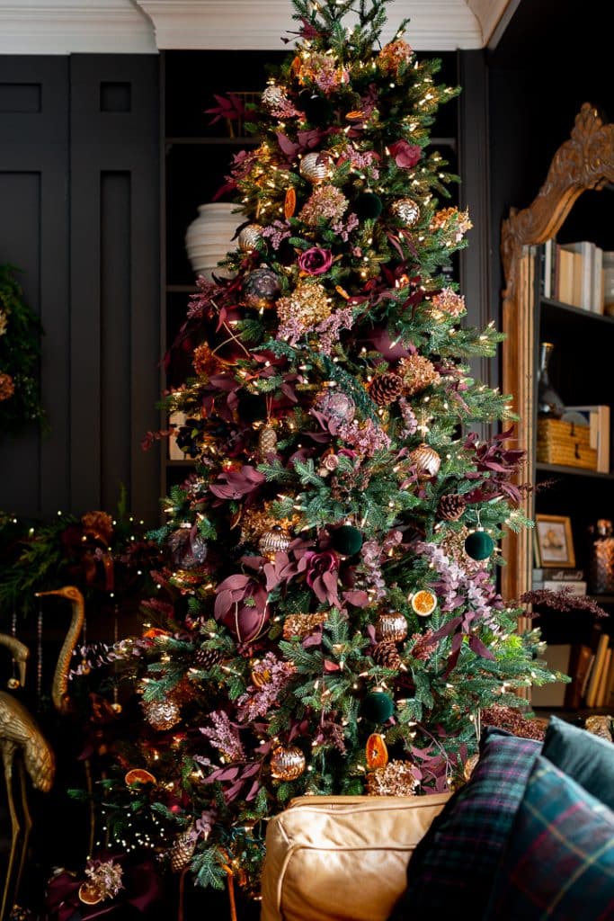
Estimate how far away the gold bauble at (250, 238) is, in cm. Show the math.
Edge pixels: (250, 224), (250, 252)
Actual span: about 6.4 cm
Span in pixels = 252 - 224 = 28 px
Focal length: about 940 px
Depth = focal length * actual span / span in pixels = 940 * 6.4 / 28 = 214.9 cm
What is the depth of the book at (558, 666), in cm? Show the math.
Edge pixels: (560, 644), (545, 708)
Actual span: about 22.6 cm
Span in pixels = sqrt((560 - 545)^2 + (708 - 644)^2) = 66 px
Depth = focal length * actual span / span in pixels = 940 * 22.6 / 66 = 321.9 cm
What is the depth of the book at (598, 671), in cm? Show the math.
Edge pixels: (602, 634), (596, 707)
Actual span: about 24.8 cm
Span in pixels = sqrt((602 - 596)^2 + (707 - 634)^2) = 73 px
Depth = focal length * actual span / span in pixels = 940 * 24.8 / 73 = 319.3 cm
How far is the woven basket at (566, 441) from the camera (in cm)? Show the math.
Edge pixels: (536, 451), (596, 451)
Actual span: about 20.4 cm
Span in pixels = 596 - 536 = 60 px
Depth = focal length * actual span / span in pixels = 940 * 20.4 / 60 = 319.6 cm
